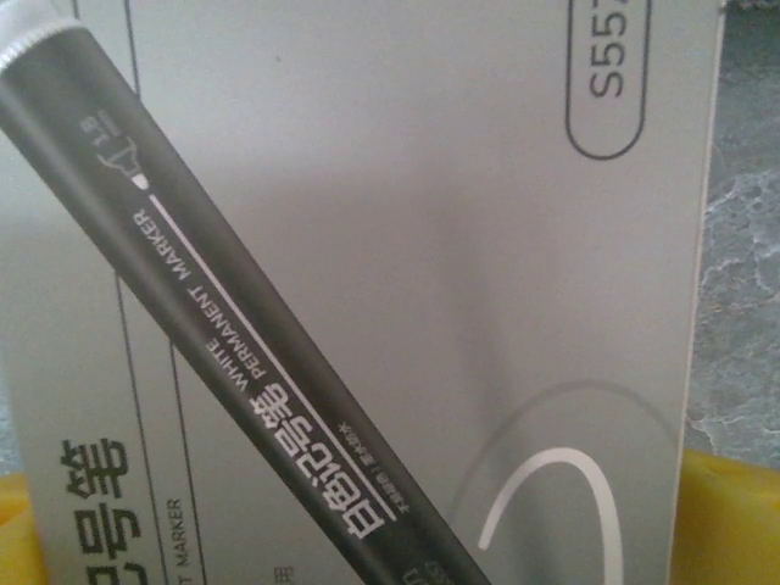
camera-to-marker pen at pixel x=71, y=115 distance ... 5 centimetres
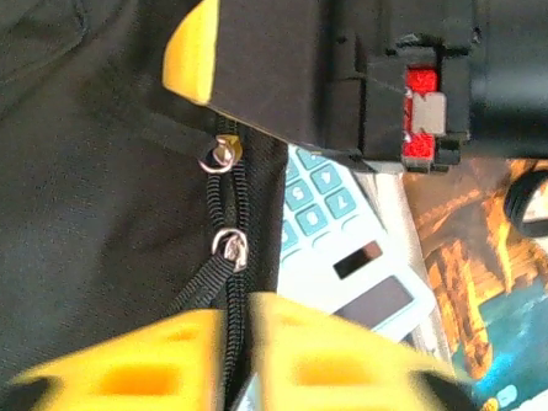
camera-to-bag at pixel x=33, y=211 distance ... 17 centimetres
